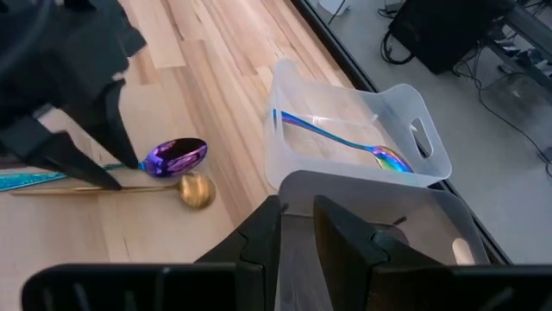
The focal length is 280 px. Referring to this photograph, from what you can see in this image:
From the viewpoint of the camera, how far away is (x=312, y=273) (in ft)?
0.927

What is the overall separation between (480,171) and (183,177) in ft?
6.868

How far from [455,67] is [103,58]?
2.873m

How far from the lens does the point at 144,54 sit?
14.60 inches

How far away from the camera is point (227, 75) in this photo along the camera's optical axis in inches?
15.53

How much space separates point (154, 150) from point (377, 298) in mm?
267

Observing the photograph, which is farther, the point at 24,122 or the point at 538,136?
the point at 538,136

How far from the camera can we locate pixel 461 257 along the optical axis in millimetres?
273

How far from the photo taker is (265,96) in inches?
15.53

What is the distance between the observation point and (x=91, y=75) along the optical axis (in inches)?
6.15

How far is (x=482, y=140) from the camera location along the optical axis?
199.2 cm

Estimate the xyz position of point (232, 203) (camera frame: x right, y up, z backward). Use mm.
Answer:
(-44, -49, -297)

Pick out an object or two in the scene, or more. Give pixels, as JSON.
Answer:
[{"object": "clear plastic tray", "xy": [358, 130]}]

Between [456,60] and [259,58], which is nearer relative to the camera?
[259,58]

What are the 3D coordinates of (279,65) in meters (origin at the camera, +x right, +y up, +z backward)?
(0.007, 0.107, -0.322)

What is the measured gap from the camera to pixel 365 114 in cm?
41.6

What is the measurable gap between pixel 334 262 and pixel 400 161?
28.7cm

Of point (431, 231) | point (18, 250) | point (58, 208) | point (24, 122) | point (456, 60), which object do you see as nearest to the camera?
point (24, 122)
